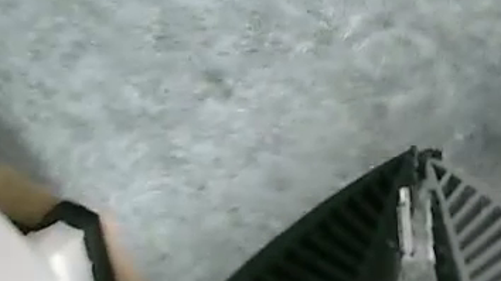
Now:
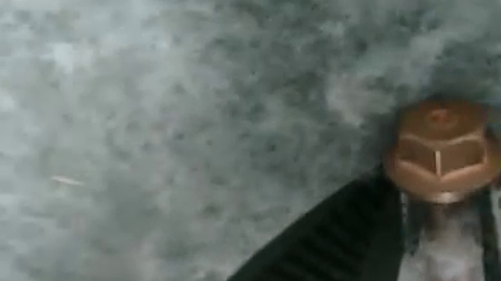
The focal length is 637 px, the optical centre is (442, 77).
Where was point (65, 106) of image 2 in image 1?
[382, 126]
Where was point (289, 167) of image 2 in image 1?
out of view
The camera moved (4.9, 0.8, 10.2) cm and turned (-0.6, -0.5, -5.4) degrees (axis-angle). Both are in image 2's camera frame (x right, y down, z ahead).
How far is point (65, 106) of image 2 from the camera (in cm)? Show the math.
Same point in image 1: (382, 126)
Lens distortion: small
Corrected for the turn = (382, 126) rotated by (0.6, 0.5, 5.4) degrees = (384, 114)
Shift in x = 384 - 65 = 319 px
Pixels from centre = 384 - 442 = -58 px
Depth = (focal length · move right - pixels from centre · move ahead) / shift = (637 · 4.9 - (-58) · 10.2) / 319 = (3121.3 - (-591.6)) / 319 = 3712.9 / 319 = 11.6 cm
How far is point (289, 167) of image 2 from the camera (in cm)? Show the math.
Same point in image 1: out of view, so can't triangulate
Estimated depth ≈ 11.9 cm
